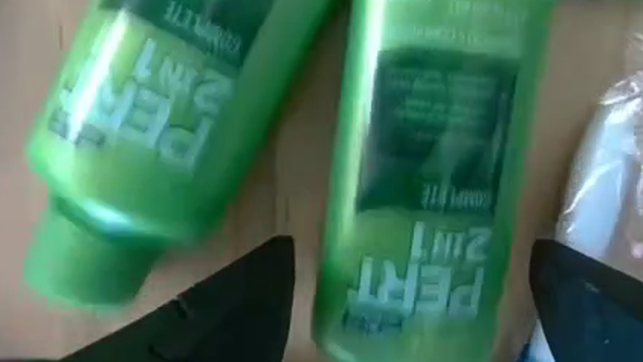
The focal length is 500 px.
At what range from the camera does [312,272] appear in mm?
106

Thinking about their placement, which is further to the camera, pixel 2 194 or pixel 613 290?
pixel 2 194

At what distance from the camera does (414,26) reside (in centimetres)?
7.2

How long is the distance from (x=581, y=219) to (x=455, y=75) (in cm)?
4.9

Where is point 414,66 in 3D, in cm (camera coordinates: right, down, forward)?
(1.4, -1.7, 7.3)

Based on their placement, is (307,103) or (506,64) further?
(307,103)

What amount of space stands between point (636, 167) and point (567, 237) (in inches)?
0.79

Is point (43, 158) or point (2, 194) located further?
point (2, 194)

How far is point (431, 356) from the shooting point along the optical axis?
80mm

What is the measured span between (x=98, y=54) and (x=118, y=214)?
24 millimetres

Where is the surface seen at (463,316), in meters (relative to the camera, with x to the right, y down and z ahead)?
(0.024, 0.023, 0.080)

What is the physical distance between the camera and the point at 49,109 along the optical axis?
80 mm

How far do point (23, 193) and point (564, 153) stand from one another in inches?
4.42

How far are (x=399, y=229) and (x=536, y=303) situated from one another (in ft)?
0.130

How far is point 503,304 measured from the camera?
0.347 feet

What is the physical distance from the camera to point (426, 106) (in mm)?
74

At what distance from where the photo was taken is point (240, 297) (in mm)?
76

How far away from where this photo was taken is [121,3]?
0.074m

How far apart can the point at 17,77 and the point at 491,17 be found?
0.090 metres

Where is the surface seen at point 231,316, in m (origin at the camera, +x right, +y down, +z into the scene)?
(-0.012, 0.019, 0.071)

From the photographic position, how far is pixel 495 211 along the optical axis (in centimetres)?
7.8
